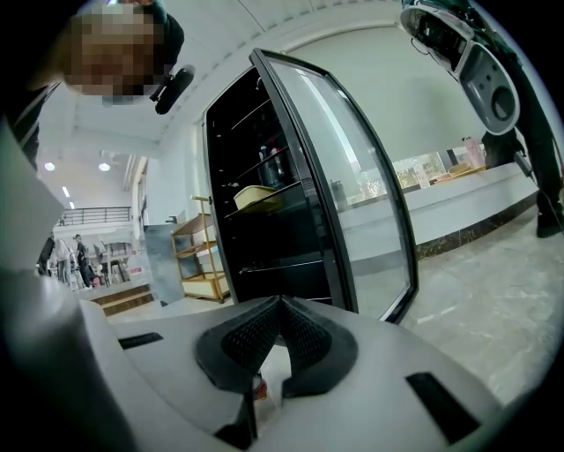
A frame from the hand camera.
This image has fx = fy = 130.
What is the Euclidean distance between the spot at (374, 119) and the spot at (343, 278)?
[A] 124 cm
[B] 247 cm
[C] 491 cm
A
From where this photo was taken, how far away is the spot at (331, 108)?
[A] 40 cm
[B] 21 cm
A
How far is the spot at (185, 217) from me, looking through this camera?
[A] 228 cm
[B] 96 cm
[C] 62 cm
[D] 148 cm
D
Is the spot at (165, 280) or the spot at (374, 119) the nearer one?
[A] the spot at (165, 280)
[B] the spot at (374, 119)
B
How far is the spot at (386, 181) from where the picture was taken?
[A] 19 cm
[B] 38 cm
B
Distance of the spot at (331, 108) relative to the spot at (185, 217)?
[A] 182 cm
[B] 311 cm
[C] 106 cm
A
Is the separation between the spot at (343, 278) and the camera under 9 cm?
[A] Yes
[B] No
B
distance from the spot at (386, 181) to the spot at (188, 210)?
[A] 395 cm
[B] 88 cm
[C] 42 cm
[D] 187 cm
D
